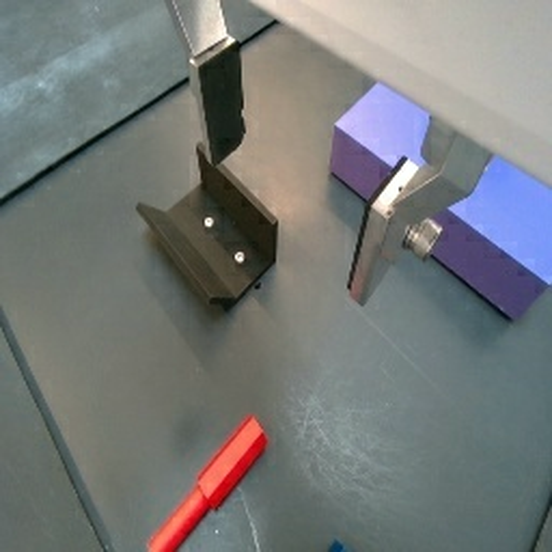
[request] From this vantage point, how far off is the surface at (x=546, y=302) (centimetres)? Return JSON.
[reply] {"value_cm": 33.8}
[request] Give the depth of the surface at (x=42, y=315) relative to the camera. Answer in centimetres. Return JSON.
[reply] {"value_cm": 32.9}
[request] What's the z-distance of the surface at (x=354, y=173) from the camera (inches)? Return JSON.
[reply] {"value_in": 15.2}
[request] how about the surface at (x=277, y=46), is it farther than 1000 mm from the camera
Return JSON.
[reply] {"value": false}
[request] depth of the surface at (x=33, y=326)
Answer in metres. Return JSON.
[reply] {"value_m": 0.324}
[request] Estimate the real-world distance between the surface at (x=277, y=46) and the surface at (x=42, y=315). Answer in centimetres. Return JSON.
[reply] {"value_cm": 44.0}
